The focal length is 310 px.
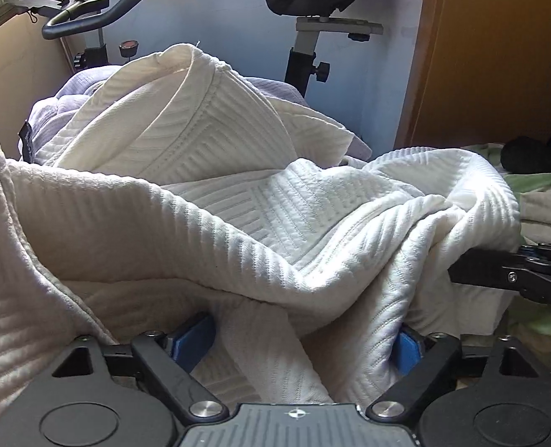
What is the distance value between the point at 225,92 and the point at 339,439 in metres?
0.174

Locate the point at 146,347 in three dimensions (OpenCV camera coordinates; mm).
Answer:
(-40, 37, 84)

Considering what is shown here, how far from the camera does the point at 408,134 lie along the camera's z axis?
0.555 m

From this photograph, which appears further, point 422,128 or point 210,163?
point 422,128

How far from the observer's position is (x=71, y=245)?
100 millimetres

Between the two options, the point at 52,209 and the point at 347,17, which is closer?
the point at 52,209

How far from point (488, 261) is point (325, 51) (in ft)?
3.077

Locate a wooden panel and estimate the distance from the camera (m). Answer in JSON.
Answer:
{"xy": [483, 52], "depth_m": 0.366}

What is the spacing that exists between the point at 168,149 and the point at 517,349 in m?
0.179

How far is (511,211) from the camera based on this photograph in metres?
0.134

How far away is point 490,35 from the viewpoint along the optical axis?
13.31 inches

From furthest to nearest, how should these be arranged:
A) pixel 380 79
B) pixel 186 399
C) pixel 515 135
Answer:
pixel 380 79
pixel 515 135
pixel 186 399

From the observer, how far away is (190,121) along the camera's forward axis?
0.535ft

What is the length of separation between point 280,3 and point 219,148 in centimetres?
65.5

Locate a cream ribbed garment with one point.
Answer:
(253, 219)

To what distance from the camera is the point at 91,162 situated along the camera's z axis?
0.499ft

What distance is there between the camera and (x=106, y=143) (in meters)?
0.154

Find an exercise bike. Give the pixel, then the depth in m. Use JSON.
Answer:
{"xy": [307, 39], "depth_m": 0.689}

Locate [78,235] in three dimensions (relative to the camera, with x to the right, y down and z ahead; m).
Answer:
(-0.074, 0.003, 0.100)

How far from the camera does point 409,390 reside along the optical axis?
62 millimetres
